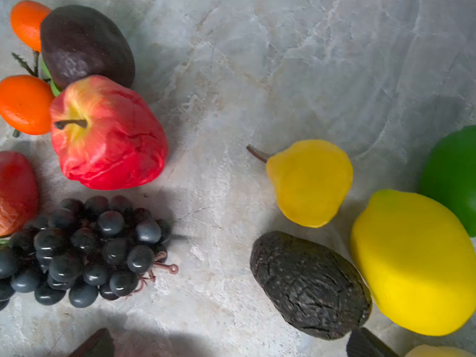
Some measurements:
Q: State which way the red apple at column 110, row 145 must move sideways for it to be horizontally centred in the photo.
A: right
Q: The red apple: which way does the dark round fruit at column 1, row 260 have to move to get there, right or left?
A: right
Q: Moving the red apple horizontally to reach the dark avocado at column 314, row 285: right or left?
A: right
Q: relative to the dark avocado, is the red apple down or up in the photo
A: up
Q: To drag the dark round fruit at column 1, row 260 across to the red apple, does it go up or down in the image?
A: up
